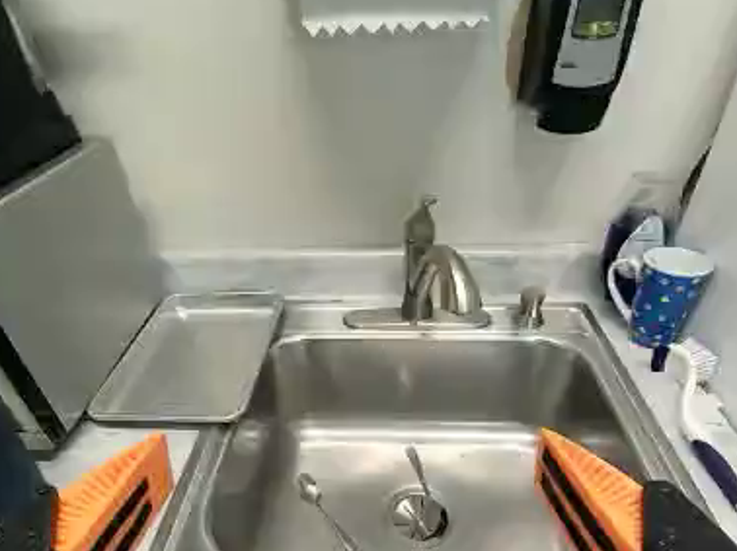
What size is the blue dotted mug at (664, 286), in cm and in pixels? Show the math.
True size ≈ 13.3 cm
Endpoints: (652, 250), (680, 333)
Apparent size = √((680 − 652)² + (333 − 250)²) = 88 px
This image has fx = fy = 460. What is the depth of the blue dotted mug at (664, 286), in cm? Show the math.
Depth = focal length × true size / apparent size = 460 × 13.3 / 88 = 69.5 cm
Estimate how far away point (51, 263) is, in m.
0.581
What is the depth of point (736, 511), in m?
0.515
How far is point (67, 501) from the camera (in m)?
0.136
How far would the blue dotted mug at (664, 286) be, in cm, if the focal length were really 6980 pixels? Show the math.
Depth = focal length × true size / apparent size = 6980 × 13.3 / 88 = 1054.9 cm
